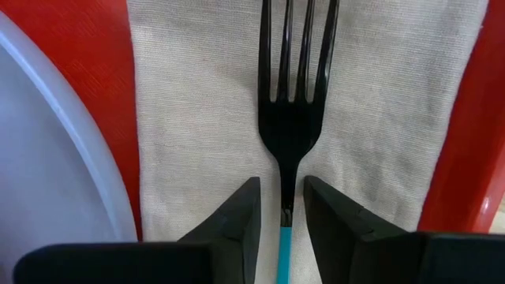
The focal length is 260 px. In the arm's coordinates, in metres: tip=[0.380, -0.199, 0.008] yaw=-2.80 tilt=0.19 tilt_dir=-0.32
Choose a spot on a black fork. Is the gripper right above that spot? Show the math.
Black fork: at (291, 118)
Spot straight below the gripper: (283, 184)
Error right in the picture ≈ 0.003 m
Error up in the picture ≈ 0.029 m
Picture right, in the arm's axes = (cos(yaw), sin(yaw)) = (cos(-2.80), sin(-2.80)) = (-0.942, -0.335)
Picture up, in the arm's axes = (-sin(yaw), cos(yaw)) = (0.335, -0.942)
Move = error right × picture right + error up × picture up = 0.003 × (-0.942, -0.335) + 0.029 × (0.335, -0.942) = (0.007, -0.028) m
New position = tip + move = (0.380, -0.199) + (0.007, -0.028) = (0.387, -0.227) m
Length of the move = √(0.007² + (-0.028)²) = 0.029 m
Lined up (within 0.02 m)? 0.029 ≥ 0.02, so no
